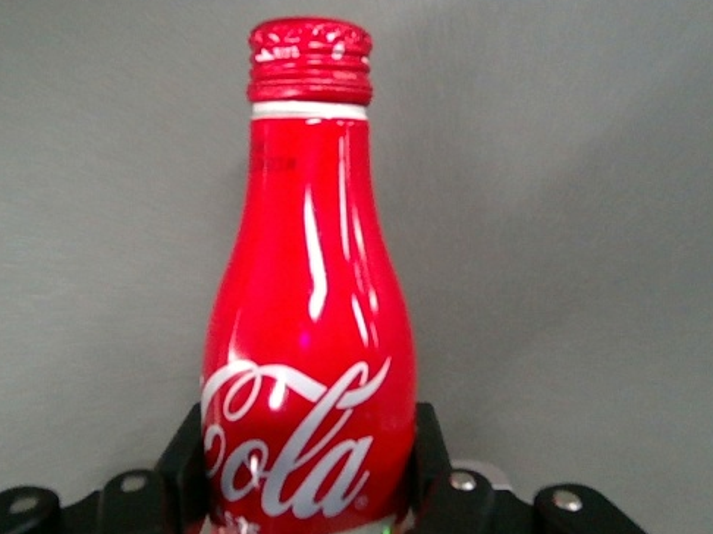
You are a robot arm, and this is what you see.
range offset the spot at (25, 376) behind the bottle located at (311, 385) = 3.7 in
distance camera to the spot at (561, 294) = 8.5 in
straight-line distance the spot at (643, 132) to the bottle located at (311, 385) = 6.6 in
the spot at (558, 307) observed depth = 8.5 in
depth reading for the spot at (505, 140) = 8.0 in
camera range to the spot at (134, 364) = 8.1 in
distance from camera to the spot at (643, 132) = 8.2 in
